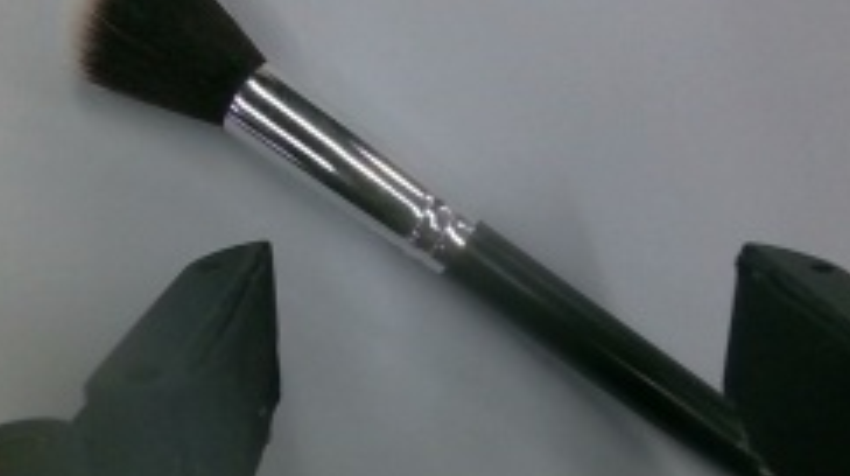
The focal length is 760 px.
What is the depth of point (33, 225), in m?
0.141
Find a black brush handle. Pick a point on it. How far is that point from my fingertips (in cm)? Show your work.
Where the fingertips would meet: pixel (496, 291), depth ≈ 11.2 cm
Black brush handle: pixel (491, 267), depth ≈ 13.6 cm
Ahead = object depth − fingertip depth = 13.6 − 11.2 = 2.4 cm
Right of the fingertips ≈ 0.1 cm
Down from the fingertips ≈ -0.3 cm
Total distance = √(ahead² + right² + down²) = √(2.4² + 0.1² + (-0.3)²) = 2.4 cm
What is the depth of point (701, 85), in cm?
14.6
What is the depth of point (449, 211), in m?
0.139
